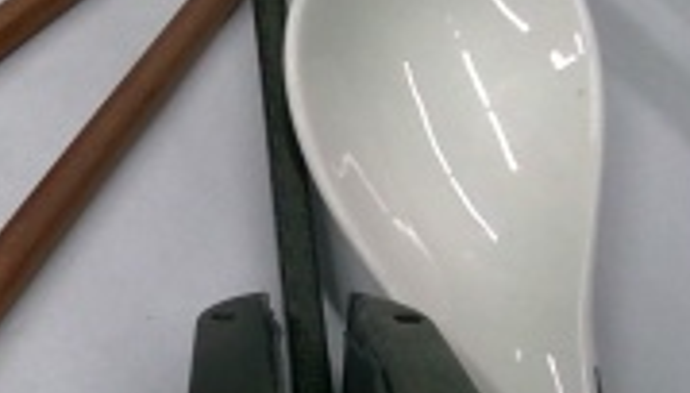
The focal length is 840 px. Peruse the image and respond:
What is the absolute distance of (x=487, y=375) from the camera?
0.356ft

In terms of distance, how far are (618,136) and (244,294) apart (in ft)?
0.207

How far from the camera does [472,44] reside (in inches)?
4.88

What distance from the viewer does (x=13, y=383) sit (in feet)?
0.349

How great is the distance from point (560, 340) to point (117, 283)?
6.0 cm

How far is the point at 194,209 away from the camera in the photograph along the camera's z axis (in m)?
0.120

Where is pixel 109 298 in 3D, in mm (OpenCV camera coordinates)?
(-33, 14, 113)

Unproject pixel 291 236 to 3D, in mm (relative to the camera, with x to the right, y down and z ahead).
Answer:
(-8, 6, 117)

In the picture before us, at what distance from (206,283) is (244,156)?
2.1cm

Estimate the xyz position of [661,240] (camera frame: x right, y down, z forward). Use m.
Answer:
(0.045, 0.007, 0.128)

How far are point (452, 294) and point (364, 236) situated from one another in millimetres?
14

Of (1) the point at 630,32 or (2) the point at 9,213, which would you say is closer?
(2) the point at 9,213

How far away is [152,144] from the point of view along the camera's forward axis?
0.409 feet

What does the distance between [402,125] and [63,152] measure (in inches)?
1.93

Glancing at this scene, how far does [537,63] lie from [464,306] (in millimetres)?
36

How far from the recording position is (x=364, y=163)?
4.62 inches

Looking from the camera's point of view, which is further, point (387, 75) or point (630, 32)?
point (630, 32)

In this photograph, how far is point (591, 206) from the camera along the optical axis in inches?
4.65

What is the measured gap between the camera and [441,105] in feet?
0.401

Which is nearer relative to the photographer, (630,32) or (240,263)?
(240,263)

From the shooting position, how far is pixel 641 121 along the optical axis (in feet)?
0.449
